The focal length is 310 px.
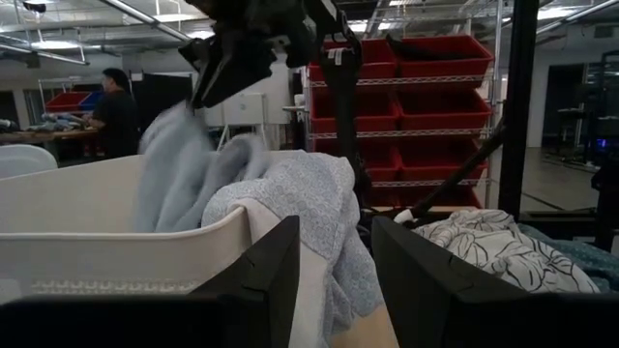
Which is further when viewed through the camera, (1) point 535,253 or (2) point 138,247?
(1) point 535,253

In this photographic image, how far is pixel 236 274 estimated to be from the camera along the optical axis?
0.07 meters

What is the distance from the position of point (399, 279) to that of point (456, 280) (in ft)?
0.07

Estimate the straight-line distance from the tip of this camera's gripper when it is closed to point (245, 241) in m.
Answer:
0.07

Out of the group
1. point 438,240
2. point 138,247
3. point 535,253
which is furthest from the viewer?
point 438,240

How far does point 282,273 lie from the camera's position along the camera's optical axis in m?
0.07

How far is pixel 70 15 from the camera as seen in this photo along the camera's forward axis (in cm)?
463.8

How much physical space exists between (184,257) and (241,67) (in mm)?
238

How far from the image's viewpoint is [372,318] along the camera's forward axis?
14.51 inches

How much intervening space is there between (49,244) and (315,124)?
2296 mm

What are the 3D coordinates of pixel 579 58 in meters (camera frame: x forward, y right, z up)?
(4.604, 3.978, 1.753)

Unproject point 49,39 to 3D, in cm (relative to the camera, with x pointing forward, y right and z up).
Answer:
(480.7, -406.5, 213.0)

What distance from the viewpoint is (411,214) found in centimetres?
71.5

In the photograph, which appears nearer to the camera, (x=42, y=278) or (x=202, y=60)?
(x=42, y=278)

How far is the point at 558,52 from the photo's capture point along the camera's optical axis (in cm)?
463.7

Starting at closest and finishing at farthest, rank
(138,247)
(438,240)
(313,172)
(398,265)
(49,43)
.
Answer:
(398,265) → (138,247) → (313,172) → (438,240) → (49,43)

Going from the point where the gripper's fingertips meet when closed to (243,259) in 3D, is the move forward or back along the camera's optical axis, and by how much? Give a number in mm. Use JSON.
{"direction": "back", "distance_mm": 37}

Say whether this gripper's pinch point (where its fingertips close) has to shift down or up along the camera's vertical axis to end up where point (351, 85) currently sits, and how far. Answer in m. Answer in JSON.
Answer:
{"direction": "up", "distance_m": 0.214}

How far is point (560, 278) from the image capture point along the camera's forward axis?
0.918 ft

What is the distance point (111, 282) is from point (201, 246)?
4.7 cm

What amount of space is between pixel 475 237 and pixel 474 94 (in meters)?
2.18

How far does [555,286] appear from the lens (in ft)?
0.90

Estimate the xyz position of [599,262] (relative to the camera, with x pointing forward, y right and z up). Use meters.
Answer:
(0.330, 0.305, -0.091)

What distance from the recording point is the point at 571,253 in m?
0.35

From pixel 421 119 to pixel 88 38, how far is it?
5.37m

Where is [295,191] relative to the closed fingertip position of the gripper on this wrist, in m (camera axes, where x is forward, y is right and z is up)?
(0.095, -0.021, 0.009)

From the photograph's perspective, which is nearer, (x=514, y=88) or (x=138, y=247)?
(x=138, y=247)
